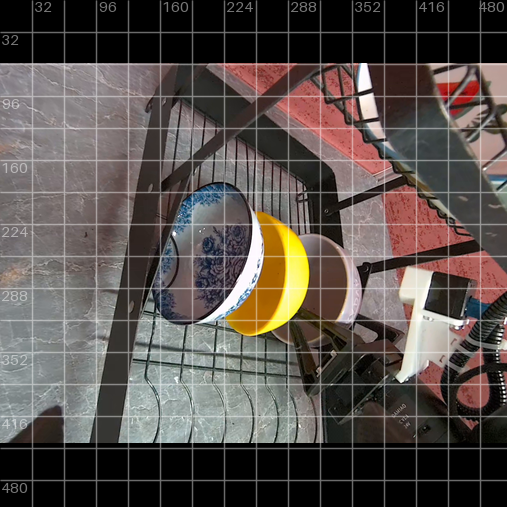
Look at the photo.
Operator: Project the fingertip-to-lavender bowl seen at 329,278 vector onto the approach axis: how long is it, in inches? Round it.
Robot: 8 inches
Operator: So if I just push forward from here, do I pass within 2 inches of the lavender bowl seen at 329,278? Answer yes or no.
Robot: no
